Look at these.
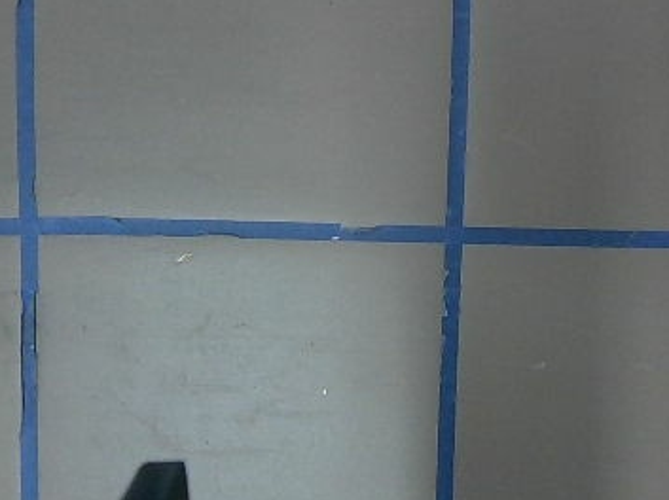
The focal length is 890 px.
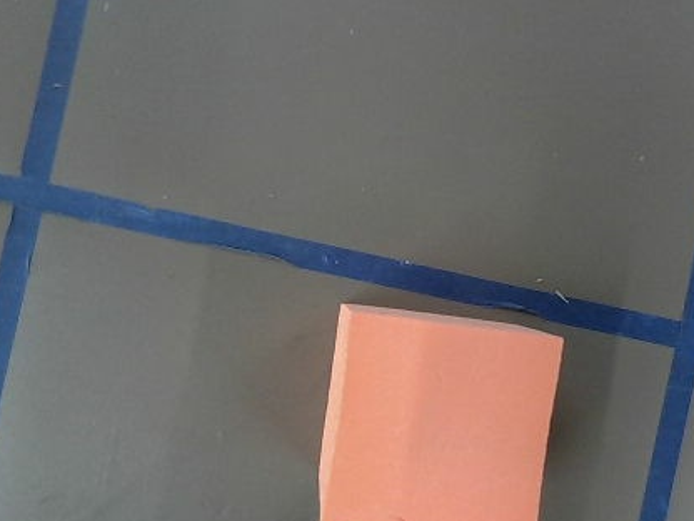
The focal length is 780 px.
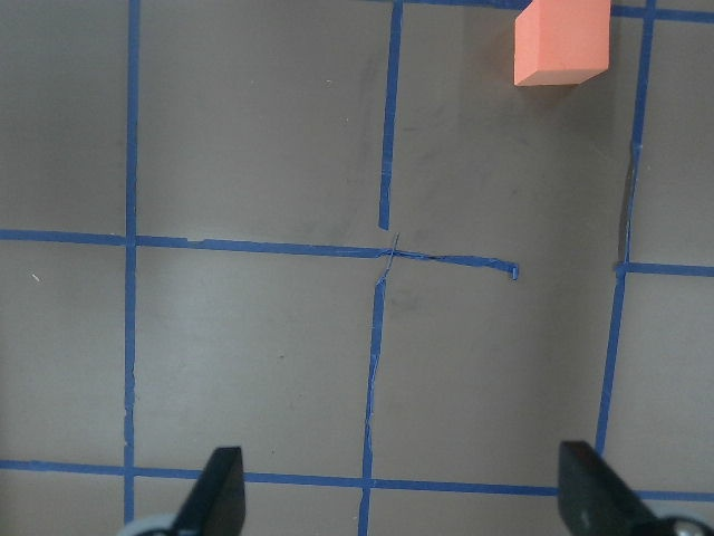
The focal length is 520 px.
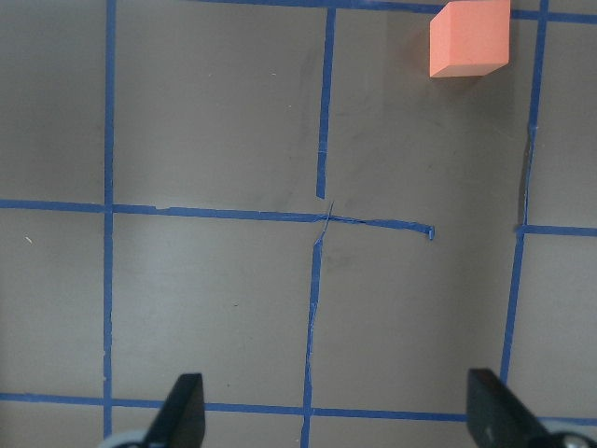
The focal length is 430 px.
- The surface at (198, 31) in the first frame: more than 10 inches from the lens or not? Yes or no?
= Yes.
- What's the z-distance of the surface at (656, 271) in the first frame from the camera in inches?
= 19.2
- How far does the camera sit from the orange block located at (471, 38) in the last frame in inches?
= 16.7
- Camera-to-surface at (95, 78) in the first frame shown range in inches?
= 19.8
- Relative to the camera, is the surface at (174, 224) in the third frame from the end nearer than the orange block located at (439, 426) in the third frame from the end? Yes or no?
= No.
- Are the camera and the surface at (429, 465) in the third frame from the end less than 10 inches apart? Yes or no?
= Yes.
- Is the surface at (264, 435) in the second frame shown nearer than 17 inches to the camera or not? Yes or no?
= Yes.
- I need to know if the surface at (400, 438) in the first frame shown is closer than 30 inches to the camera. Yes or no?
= Yes.
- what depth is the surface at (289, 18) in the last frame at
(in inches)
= 18.8
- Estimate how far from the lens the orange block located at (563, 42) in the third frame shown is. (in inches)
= 16.8
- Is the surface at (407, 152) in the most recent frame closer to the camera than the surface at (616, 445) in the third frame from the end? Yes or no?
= No.
